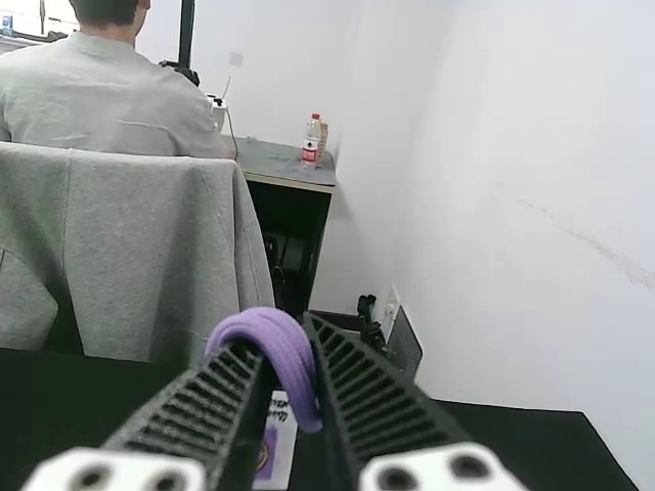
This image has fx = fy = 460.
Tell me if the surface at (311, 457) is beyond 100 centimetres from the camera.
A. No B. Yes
A
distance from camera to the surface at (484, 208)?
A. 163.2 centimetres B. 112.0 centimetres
B
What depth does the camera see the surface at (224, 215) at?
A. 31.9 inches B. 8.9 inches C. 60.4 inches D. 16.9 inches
A
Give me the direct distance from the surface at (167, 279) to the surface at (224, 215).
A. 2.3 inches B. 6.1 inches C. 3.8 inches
B
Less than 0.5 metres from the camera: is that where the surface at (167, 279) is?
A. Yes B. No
B
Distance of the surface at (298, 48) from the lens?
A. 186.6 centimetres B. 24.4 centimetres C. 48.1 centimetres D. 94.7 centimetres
A
